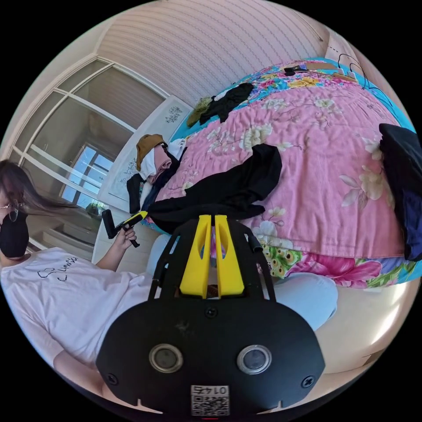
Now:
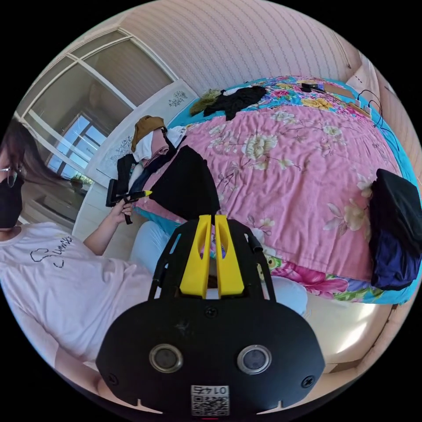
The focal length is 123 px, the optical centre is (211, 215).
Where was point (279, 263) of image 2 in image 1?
[299, 257]
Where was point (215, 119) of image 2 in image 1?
[210, 124]
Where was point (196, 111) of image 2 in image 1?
[192, 122]
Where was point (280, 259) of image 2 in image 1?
[299, 251]
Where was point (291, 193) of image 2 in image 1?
[297, 174]
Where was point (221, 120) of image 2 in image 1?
[216, 124]
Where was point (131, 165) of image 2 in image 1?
[140, 184]
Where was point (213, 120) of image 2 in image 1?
[209, 125]
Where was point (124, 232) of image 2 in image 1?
[143, 251]
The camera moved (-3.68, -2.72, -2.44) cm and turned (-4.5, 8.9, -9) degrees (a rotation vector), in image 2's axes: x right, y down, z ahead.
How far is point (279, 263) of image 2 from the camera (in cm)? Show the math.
In image 1: (299, 257)
Lens distortion: too large to triangulate
Depth: about 27.2 cm
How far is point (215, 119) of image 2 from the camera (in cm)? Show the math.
In image 1: (210, 124)
Lens distortion: too large to triangulate
Depth: about 68.8 cm
